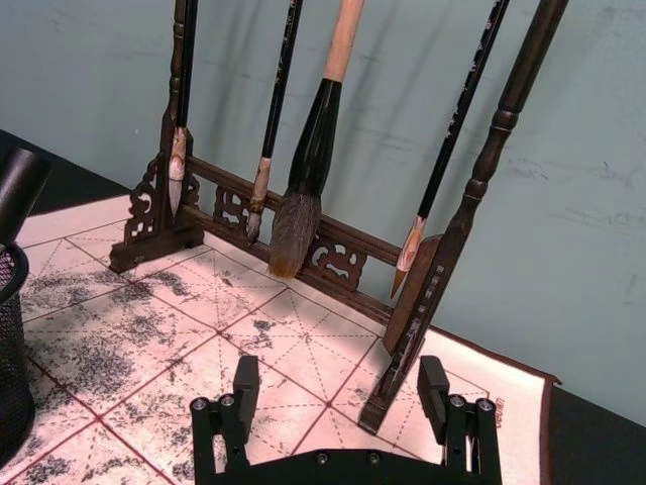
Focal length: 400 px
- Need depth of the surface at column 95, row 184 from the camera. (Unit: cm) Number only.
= 51.0
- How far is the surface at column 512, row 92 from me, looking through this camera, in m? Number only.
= 0.208
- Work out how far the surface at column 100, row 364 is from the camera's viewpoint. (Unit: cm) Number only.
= 26.0
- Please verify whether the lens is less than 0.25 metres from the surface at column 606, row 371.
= No.
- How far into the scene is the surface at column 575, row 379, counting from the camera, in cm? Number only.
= 35.3
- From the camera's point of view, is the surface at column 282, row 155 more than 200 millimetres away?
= Yes.
